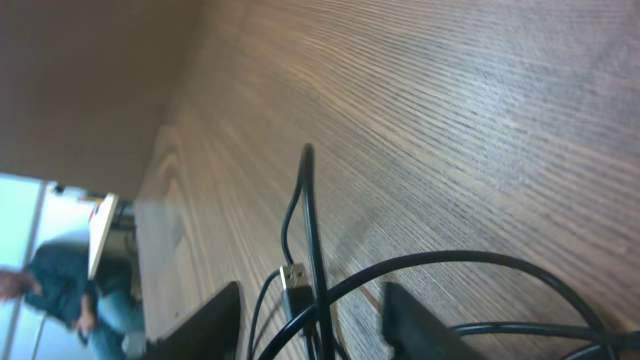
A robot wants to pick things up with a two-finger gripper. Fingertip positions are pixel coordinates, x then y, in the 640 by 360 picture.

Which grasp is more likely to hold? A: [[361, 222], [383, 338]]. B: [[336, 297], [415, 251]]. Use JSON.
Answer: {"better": "A", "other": "slips"}

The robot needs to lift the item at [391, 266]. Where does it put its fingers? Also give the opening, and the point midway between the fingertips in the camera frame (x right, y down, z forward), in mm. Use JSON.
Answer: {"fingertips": [[372, 246], [386, 300]], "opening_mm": 27, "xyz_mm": [31, 46, 160]}

